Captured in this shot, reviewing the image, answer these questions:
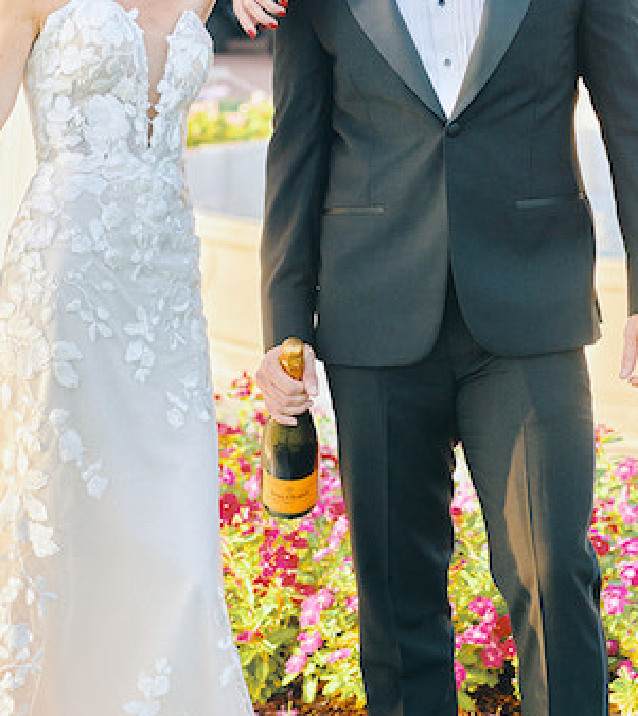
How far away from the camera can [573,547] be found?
134 inches

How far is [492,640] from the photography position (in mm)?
4503

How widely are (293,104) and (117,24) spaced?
0.39 meters

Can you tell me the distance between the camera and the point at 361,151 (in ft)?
11.4

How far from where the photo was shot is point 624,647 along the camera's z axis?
4373mm

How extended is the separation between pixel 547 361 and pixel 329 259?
44 centimetres

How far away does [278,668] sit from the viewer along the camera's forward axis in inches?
189

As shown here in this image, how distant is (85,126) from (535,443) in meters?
1.03

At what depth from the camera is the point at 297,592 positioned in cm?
471

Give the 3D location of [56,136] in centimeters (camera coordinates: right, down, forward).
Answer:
(-50, -42, 364)

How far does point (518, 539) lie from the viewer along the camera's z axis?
3.43 metres

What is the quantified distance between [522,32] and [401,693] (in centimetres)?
125

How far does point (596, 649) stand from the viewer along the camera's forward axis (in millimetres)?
3429

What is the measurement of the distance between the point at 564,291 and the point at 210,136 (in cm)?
946

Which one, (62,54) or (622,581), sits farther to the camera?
(622,581)

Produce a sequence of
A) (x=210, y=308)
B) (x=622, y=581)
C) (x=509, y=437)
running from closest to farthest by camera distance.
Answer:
(x=509, y=437) → (x=622, y=581) → (x=210, y=308)

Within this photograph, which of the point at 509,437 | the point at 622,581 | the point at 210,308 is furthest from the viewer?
the point at 210,308

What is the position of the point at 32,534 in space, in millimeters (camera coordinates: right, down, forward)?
(-539, 332, 3664)

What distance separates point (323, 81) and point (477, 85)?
30cm

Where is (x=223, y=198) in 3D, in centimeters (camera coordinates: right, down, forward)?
(-52, -88, 1054)

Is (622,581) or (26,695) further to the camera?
(622,581)

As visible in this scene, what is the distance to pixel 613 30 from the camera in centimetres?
336

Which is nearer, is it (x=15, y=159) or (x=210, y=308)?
(x=15, y=159)
